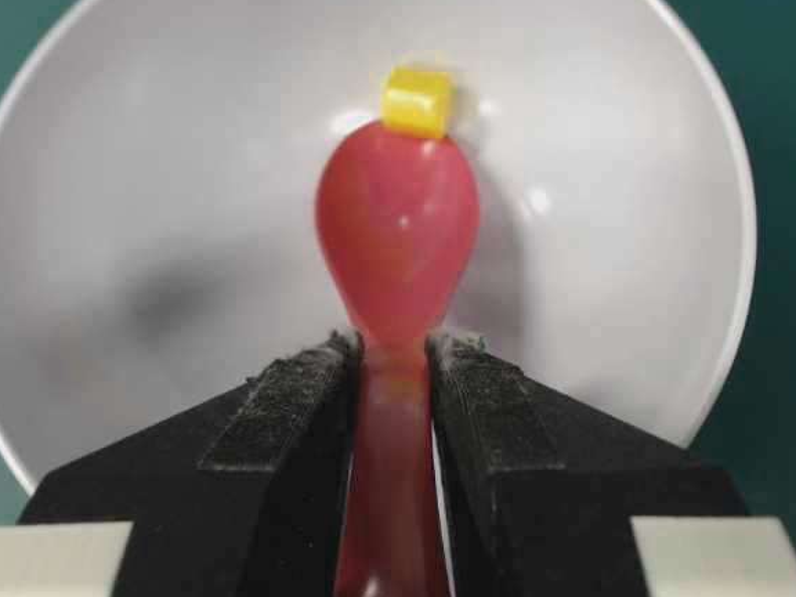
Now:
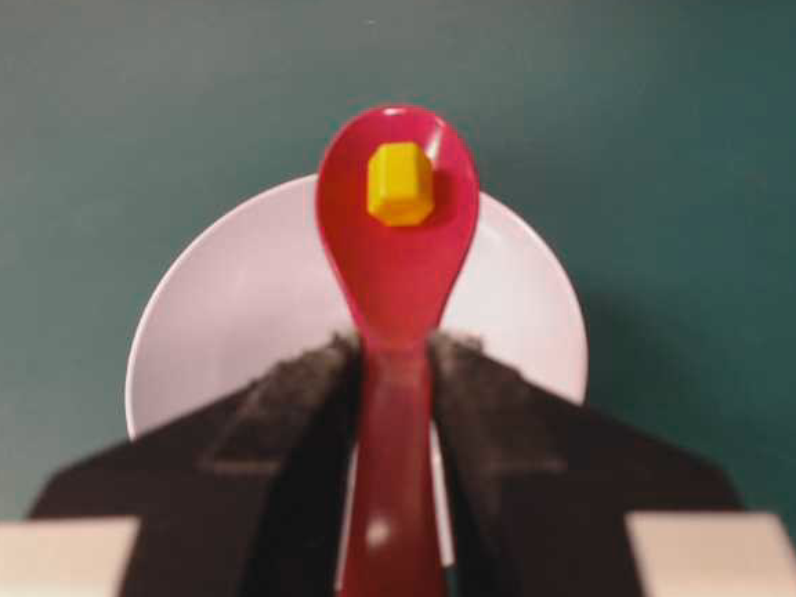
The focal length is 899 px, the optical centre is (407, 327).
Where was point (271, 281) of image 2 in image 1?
[210, 97]
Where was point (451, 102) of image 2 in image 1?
out of view
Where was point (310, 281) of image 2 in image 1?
[271, 96]
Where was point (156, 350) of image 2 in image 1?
[22, 219]
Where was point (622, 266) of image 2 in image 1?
[741, 63]
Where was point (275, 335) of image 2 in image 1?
[222, 183]
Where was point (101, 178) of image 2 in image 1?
out of view
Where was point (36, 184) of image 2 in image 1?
out of view
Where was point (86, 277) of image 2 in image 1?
out of view
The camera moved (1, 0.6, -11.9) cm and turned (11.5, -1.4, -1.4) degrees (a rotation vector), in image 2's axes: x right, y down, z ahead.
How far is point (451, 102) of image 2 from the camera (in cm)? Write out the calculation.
Match in image 1: out of view, so can't triangulate
Estimated depth ~ 44.0 cm
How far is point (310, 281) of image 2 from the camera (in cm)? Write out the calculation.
Match in image 1: (271, 96)
Lens distortion: small
Without the rotation = (271, 96) rotated by (-11.5, 1.4, 1.4) degrees = (301, 279)
Parallax in x = 301 - 310 = -9 px, too small to triangulate
Estimated depth ~ 35.2 cm
